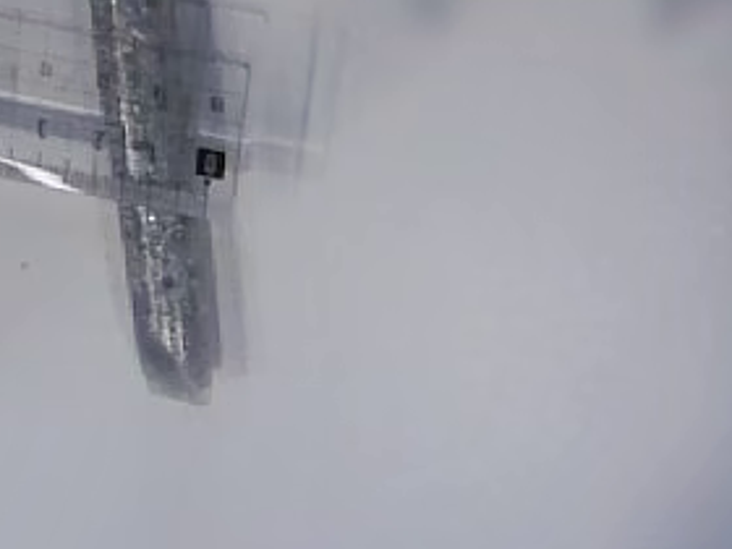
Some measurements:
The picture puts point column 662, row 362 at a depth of 24.3 cm.
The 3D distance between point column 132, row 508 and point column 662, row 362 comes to 11.4 cm.
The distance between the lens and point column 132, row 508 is 27.1 cm.
